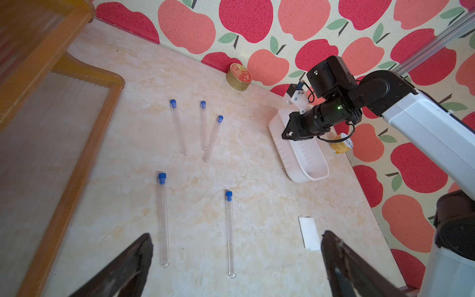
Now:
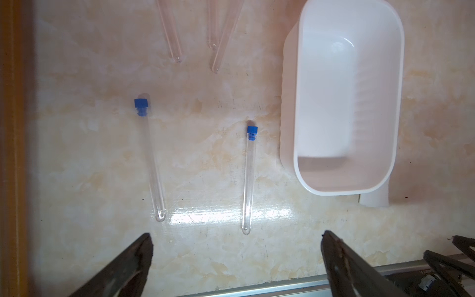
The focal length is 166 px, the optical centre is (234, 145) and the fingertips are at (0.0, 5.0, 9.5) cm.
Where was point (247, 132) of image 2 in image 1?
[226, 195]
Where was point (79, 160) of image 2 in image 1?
[108, 216]
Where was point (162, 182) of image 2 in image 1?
[169, 233]
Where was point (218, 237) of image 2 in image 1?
[210, 285]
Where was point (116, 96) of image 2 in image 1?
[145, 172]
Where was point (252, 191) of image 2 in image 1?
[233, 240]
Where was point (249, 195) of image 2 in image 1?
[231, 243]
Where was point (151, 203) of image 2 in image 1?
[159, 252]
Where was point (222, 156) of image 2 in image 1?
[211, 212]
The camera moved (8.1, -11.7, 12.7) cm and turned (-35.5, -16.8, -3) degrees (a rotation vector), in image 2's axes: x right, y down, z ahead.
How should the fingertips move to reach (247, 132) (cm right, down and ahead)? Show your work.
Same point in image 1: (226, 195)
Lens distortion: small, but non-square pixels can throw off triangulation
Depth by eye ~ 25.4 cm
Right of the camera = (x - centre x) * depth / focal length = (247 - 234) * 25.4 / 166 = 2.0 cm
Down from the camera = (y - centre y) * depth / focal length = (132 - 145) * 25.4 / 166 = -2.0 cm
From the fingertips = (right, down, depth) - fingertips = (2.0, -2.0, 25.4) - (0.0, 5.0, 9.5) = (2.0, -7.0, 15.9) cm
Between the fingers? no
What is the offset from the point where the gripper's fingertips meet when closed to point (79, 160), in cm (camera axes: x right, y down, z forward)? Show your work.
Same point in image 1: (108, 216)
Lens distortion: small
With the camera's turn undone = (108, 216) rotated by (35.5, 16.8, 3) degrees = (176, 101)
Shift in x = 176 - 79 = 97 px
Pixels from centre = 176 - 234 = -58 px
Depth = (focal length * move right - pixels from centre * move ahead) / shift = (166 * 8.1 - (-58) * 12.7) / 97 = (1344.6 - (-736.6)) / 97 = 2081.2 / 97 = 21.5 cm
Right of the camera = (x - centre x) * depth / focal length = (79 - 234) * 21.5 / 166 = -20.1 cm
Down from the camera = (y - centre y) * depth / focal length = (160 - 145) * 21.5 / 166 = 1.9 cm
From the fingertips = (right, down, depth) - fingertips = (-20.1, 1.9, 21.5) - (0.0, 5.0, 9.5) = (-20.1, -3.1, 12.0) cm
Between the fingers? no
